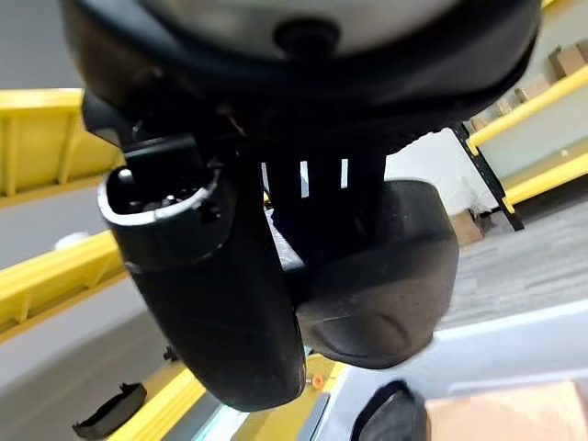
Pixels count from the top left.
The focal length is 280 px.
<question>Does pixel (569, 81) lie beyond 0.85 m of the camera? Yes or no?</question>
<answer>Yes</answer>
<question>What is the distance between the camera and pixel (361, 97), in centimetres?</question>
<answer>5.0 cm</answer>
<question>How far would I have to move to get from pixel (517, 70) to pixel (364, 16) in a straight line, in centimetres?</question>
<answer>3.4 cm</answer>
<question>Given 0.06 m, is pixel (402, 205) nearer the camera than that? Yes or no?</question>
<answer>No</answer>
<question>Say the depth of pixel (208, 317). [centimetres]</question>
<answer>6.6 cm</answer>
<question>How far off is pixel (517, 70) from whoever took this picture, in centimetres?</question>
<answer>5.2 cm</answer>
